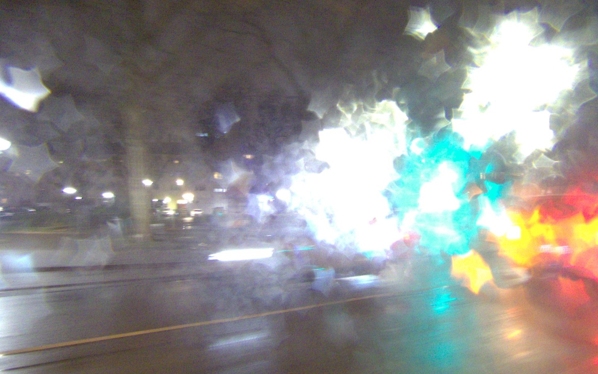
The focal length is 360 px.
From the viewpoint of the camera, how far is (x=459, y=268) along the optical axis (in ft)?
28.7

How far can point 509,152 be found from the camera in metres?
75.4

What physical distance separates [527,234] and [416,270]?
2407 millimetres

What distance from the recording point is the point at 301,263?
6621mm

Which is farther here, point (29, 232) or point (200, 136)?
point (200, 136)

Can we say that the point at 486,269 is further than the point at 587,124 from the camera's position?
No

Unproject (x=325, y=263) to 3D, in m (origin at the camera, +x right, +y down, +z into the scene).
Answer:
(0.51, 1.39, 6.88)

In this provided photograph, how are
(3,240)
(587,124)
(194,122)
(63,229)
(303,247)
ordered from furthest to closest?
(587,124) > (194,122) > (63,229) > (3,240) > (303,247)

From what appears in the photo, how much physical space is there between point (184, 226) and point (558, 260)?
58.1ft

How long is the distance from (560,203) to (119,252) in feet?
37.1

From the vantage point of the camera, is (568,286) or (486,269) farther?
(486,269)

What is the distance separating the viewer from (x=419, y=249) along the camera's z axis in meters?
13.2

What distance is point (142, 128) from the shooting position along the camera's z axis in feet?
48.2

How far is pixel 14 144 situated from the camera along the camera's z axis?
32.3 meters

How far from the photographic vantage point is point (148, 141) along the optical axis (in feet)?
48.6

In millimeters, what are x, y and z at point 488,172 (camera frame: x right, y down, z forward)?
(18137, -1287, 35142)

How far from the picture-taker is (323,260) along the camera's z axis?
272 inches

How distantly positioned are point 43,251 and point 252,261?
7.98 meters

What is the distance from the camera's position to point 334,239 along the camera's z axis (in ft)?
23.3

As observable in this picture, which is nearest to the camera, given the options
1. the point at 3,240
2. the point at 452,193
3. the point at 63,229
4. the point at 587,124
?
the point at 3,240

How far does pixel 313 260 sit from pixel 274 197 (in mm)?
57071

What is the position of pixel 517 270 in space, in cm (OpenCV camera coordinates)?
(467, 172, 774)

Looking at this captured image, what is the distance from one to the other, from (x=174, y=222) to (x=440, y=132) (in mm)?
15215
